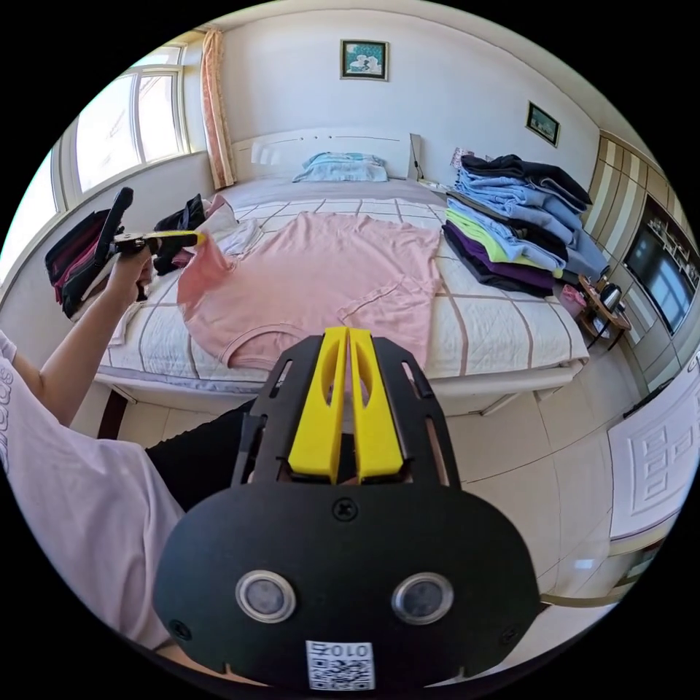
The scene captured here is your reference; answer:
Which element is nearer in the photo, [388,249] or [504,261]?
[504,261]

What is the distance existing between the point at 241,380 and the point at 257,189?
65.07 inches

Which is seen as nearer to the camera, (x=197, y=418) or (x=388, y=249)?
(x=388, y=249)

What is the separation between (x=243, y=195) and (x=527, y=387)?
1908 mm

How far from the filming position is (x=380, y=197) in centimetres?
90.6

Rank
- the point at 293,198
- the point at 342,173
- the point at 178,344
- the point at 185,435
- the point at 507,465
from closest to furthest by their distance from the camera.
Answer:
the point at 185,435 < the point at 178,344 < the point at 507,465 < the point at 293,198 < the point at 342,173

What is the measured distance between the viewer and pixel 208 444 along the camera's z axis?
0.842 feet

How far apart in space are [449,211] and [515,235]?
32.3 centimetres

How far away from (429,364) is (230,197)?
174.0 cm

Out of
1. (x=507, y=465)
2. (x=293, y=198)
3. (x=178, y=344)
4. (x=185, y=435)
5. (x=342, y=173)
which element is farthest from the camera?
(x=342, y=173)

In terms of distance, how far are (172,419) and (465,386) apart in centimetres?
121.0

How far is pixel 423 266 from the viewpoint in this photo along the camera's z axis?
1.485 feet

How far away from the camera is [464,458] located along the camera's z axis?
0.72m

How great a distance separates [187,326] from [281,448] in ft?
1.41

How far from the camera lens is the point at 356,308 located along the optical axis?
1.164 feet

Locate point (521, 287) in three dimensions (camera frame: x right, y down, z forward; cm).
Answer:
(46.0, -18.8, 41.6)

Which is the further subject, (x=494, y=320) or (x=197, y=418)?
(x=197, y=418)

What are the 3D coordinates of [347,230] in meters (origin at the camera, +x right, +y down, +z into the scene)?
(-0.011, -0.410, 0.584)

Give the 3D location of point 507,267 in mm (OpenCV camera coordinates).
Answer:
(380, -218, 381)

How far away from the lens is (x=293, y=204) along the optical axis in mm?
799

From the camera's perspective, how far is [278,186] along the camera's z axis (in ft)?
3.85

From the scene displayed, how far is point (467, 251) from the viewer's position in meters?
0.48

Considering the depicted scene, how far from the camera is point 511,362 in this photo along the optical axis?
0.35m
